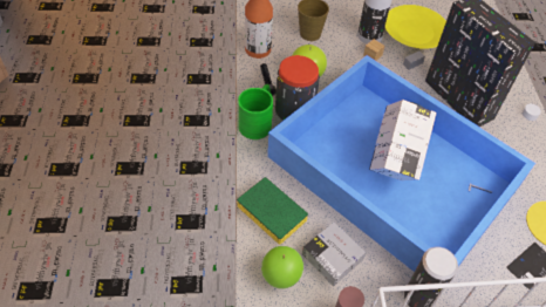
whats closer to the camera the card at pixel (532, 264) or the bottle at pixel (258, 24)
the card
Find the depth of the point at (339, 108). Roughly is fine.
around 1168 mm
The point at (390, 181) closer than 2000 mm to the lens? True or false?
true
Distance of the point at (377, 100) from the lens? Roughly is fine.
around 1187 mm
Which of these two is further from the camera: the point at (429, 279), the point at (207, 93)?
the point at (207, 93)
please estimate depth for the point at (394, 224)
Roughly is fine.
around 921 mm
